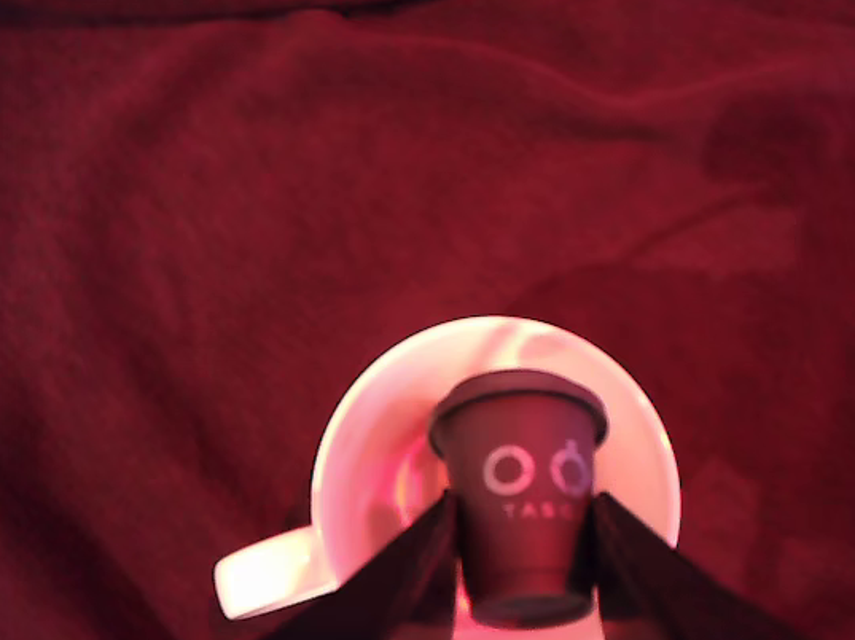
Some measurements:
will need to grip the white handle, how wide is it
My estimate is 15 millimetres.
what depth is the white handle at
Depth: 163 millimetres.
